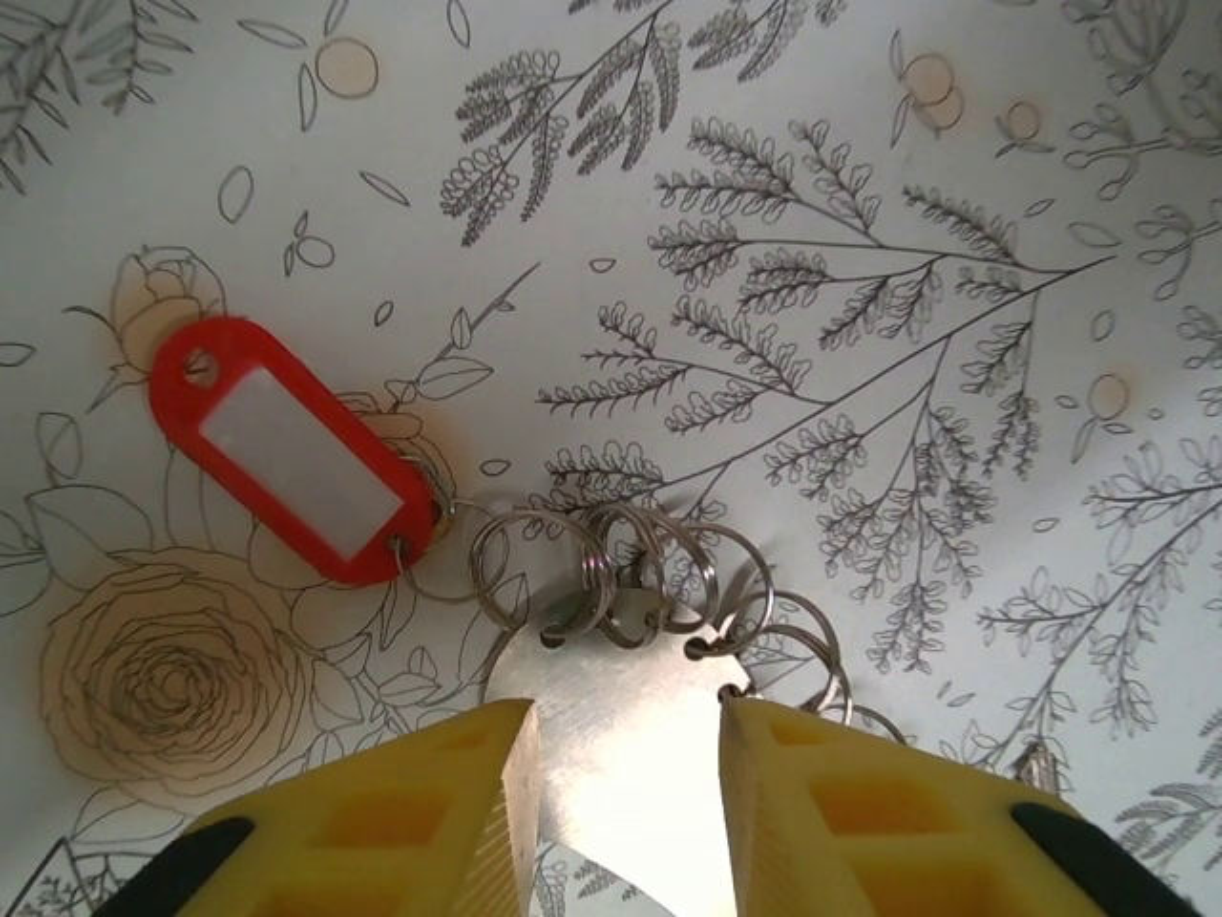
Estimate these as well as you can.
Prompt: how wide the red tag @ (296,449) is, in centimeters? Round it.
Response: approx. 2 cm

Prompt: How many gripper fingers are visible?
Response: Two.

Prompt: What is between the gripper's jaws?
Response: A shiny metal plate with rings through its holes is between the jaws.

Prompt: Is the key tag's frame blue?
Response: No, it's red.

Prompt: Along its longest axis, how long is the red tag @ (296,449), in centimeters? Round it.
Response: approx. 5 cm

